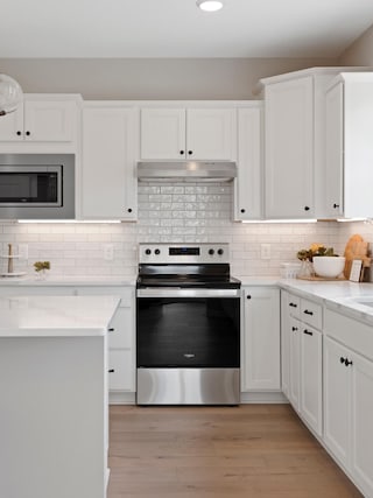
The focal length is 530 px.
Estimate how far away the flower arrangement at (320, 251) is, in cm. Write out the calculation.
Opposite edges: (296, 255), (333, 248)
Physical size: about 30.2 cm
Apparent size = sqrt((333 - 296)^2 + (255 - 248)^2) = 38 px
Distance = focal length * physical size / apparent size = 530 * 30.2 / 38 = 421.2 cm
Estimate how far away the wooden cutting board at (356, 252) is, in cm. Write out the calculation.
Opposite edges: (360, 234), (360, 281)
Physical size: about 35.0 cm
Apparent size = 281 - 234 = 47 px
Distance = focal length * physical size / apparent size = 530 * 35.0 / 47 = 394.7 cm
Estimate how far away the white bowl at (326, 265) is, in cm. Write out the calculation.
Opposite edges: (312, 267), (344, 267)
Physical size: about 24.4 cm
Apparent size = 344 - 312 = 32 px
Distance = focal length * physical size / apparent size = 530 * 24.4 / 32 = 404.1 cm
